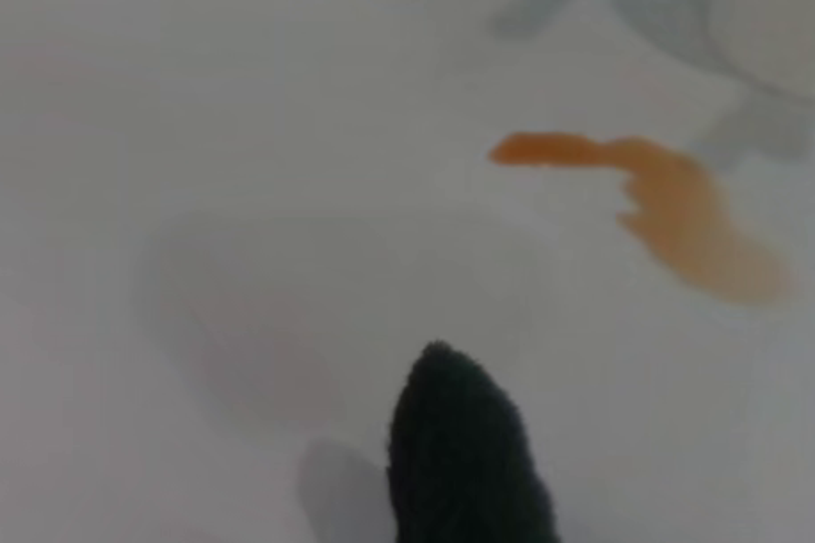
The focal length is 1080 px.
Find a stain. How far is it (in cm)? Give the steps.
Location: (675, 198)
Edge pixels: (549, 132), (786, 280)
Apparent span = sqrt((786 - 549)^2 + (280 - 132)^2) = 279 px
True span ≈ 7.4 cm
Distance from the camera = focal length * true span / apparent span = 1080 * 7.4 / 279 = 28.6 cm
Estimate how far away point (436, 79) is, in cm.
32.5
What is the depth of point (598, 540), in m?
0.231
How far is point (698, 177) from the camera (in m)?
0.310
